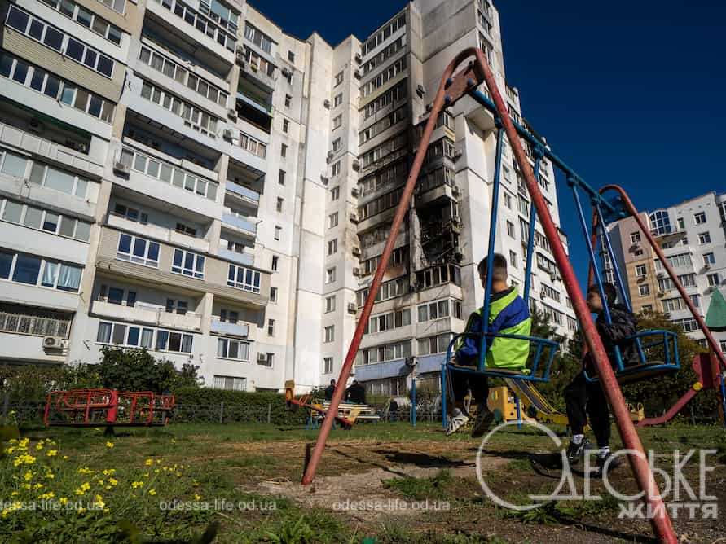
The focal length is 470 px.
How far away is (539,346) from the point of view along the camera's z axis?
6.58 metres

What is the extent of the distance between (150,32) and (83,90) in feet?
37.6

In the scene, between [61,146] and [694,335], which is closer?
[61,146]

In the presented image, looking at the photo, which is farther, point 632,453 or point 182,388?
point 182,388

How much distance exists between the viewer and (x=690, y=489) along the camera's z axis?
494cm

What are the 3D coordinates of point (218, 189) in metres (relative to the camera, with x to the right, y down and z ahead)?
(-12.19, -7.00, 40.20)

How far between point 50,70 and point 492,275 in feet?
118

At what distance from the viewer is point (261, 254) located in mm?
45043

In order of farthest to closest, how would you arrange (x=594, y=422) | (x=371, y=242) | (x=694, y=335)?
(x=694, y=335), (x=371, y=242), (x=594, y=422)

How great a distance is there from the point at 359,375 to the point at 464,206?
60.3 ft

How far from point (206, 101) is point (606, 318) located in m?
41.6

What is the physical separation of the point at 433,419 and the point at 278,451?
26.4 meters

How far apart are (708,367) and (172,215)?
3688 cm

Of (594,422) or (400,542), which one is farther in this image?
(594,422)

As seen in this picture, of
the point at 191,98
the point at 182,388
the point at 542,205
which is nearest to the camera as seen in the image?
the point at 542,205

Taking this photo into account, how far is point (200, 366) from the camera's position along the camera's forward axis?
3583 centimetres

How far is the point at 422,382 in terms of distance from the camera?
39056 mm

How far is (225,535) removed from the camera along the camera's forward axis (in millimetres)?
3310

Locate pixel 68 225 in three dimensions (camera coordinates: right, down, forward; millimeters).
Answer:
(-19098, -2989, 30868)

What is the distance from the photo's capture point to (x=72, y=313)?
30.0 metres

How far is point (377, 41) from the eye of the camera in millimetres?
56875

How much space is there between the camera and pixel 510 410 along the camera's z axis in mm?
24646

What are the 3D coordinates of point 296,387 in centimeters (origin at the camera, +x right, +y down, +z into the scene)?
(-611, 1057, 4354)
